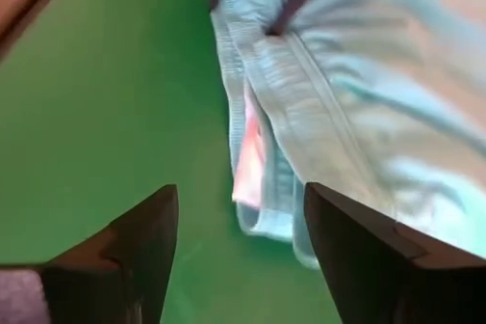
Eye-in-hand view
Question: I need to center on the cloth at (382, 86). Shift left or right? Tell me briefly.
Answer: The cloth at (382, 86)? right.

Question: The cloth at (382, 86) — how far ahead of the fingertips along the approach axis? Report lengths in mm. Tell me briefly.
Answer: The cloth at (382, 86) is 125mm ahead.

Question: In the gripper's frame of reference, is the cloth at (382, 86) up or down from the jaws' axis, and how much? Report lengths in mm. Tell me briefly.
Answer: You need 22mm up.

